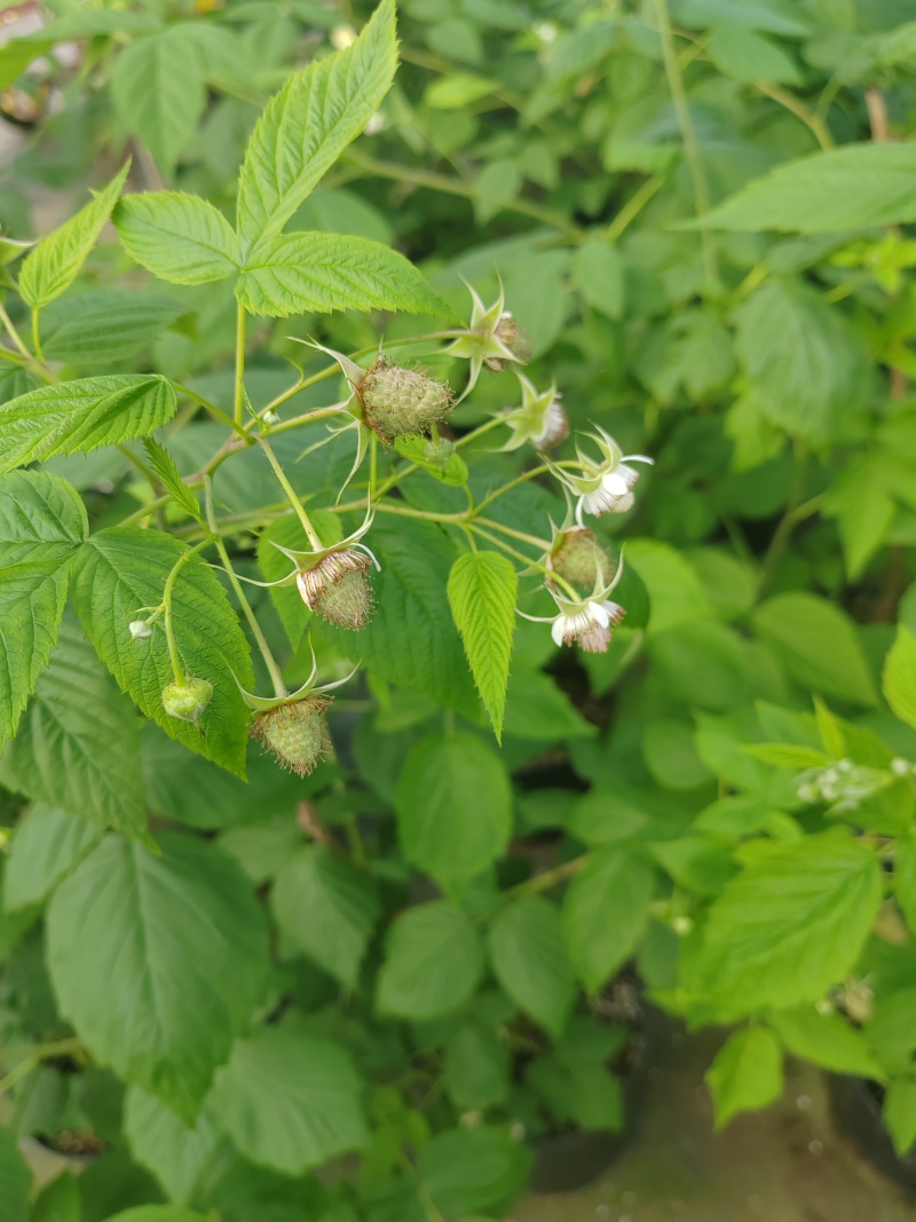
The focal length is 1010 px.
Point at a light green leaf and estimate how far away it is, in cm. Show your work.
Position in the image: (158, 962)
Opposite edges: (143, 850), (180, 1113)
Size in pixels = √((180 − 143)² + (1113 − 850)²) = 266 px
True size ≈ 6.5 cm
Distance from the camera = focal length × true size / size in pixels = 1010 × 6.5 / 266 = 24.7 cm
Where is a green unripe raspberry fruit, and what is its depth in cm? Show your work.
Position in the image: (402, 401)
Opposite edges: (357, 393), (451, 409)
Size in pixels = √((451 − 357)² + (409 − 393)²) = 95 px
True size ≈ 1.4 cm
Distance from the camera = focal length × true size / size in pixels = 1010 × 1.4 / 95 = 14.9 cm
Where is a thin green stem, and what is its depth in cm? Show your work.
Position in the image: (241, 596)
Opposite edges: (204, 478), (282, 695)
Size in pixels = √((282 − 204)² + (695 − 478)²) = 231 px
True size ≈ 3.7 cm
Distance from the camera = focal length × true size / size in pixels = 1010 × 3.7 / 231 = 16.2 cm
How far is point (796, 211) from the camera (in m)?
0.242
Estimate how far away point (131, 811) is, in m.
0.197
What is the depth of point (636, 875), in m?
0.321
